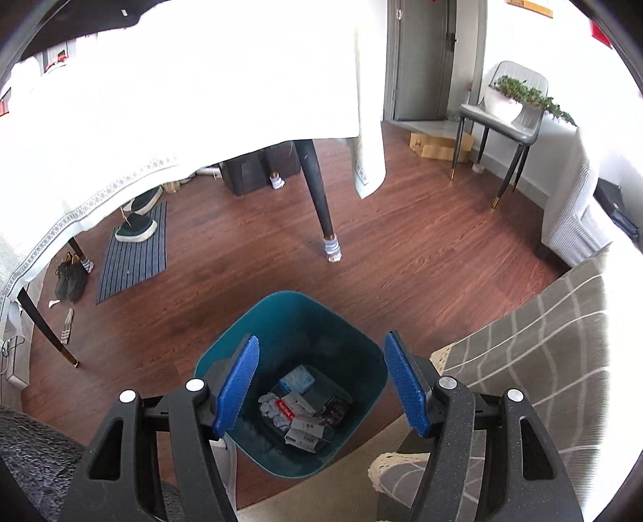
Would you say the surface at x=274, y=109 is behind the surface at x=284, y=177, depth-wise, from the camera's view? Nope.
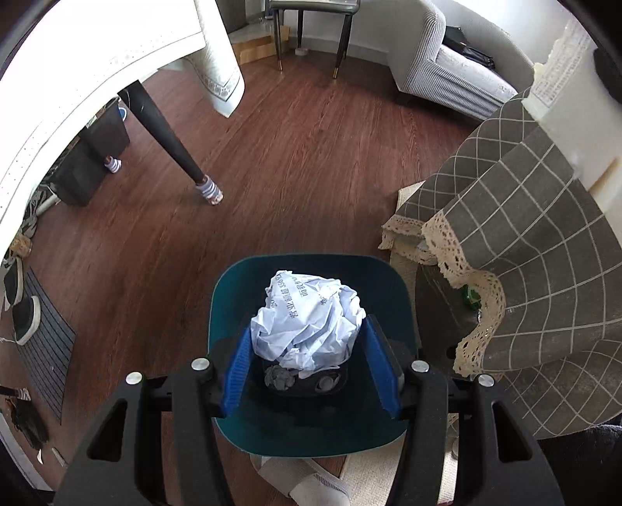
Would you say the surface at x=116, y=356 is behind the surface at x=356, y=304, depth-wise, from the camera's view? Yep.
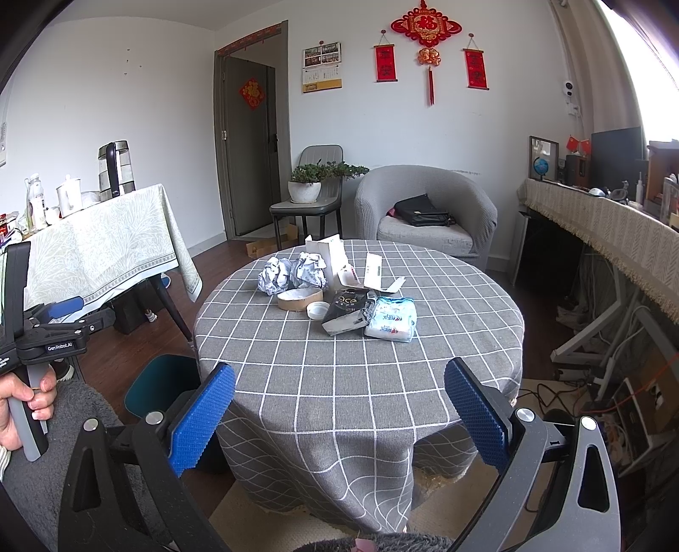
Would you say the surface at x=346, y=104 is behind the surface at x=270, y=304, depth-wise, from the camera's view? Yep.
